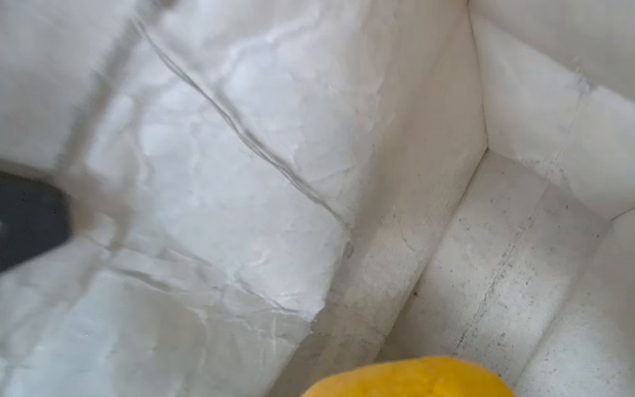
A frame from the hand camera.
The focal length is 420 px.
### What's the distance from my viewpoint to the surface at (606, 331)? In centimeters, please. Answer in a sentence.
From the lens, the surface at (606, 331) is about 21.7 centimeters away.

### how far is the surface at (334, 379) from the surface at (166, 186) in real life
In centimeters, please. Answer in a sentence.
Measured in 3D, the distance from the surface at (166, 186) to the surface at (334, 379) is 8.0 centimeters.

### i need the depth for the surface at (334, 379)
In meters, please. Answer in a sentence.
The surface at (334, 379) has a depth from the camera of 0.082 meters.

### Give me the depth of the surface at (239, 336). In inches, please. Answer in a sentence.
The estimated depth of the surface at (239, 336) from the camera is 6.6 inches.

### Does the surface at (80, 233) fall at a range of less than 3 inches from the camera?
No.

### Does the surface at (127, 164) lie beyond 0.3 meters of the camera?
No.

